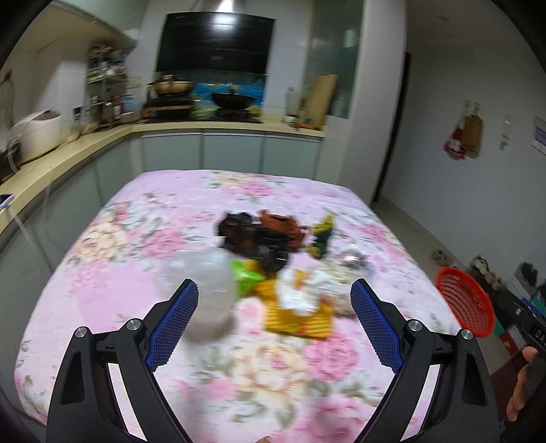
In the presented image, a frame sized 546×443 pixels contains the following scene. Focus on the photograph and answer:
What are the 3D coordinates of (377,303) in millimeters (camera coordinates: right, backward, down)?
(47, -82, 35)

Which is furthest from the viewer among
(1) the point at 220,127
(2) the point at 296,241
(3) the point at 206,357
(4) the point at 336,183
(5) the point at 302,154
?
(5) the point at 302,154

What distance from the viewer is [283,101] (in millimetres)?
1557

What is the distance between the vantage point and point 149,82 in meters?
1.127

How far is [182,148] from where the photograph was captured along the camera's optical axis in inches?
41.81

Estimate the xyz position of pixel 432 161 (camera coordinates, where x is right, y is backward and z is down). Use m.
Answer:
(1.681, -1.663, -0.680)

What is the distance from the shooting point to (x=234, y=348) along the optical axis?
0.187m

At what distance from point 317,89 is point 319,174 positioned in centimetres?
61.4

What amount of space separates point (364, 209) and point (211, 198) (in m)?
0.392

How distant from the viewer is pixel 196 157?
111.9cm

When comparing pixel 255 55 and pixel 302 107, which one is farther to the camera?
pixel 302 107

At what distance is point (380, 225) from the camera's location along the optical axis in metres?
0.461

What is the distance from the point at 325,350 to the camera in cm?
19.6

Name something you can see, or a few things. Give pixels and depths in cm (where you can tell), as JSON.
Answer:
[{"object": "pink floral cloth", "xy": [113, 273], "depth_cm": 23.3}, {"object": "kitchen counter", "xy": [85, 143]}, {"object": "clear plastic bottle", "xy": [208, 293]}]

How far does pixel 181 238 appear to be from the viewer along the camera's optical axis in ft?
1.066

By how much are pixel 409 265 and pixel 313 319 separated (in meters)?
0.250

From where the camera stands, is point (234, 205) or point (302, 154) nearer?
point (234, 205)

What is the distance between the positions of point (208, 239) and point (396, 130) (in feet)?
8.425
